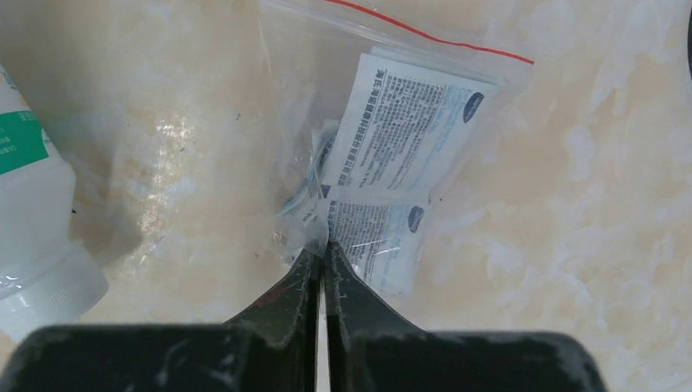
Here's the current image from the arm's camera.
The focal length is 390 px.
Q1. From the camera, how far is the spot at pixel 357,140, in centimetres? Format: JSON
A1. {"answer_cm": 13}

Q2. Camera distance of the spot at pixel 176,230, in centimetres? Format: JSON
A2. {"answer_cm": 14}

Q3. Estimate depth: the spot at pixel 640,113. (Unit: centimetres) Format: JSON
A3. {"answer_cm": 18}

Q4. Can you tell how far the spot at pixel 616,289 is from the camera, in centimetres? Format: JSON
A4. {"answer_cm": 20}

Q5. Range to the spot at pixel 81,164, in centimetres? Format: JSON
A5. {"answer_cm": 13}

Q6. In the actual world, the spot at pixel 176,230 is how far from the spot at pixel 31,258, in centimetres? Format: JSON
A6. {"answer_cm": 5}

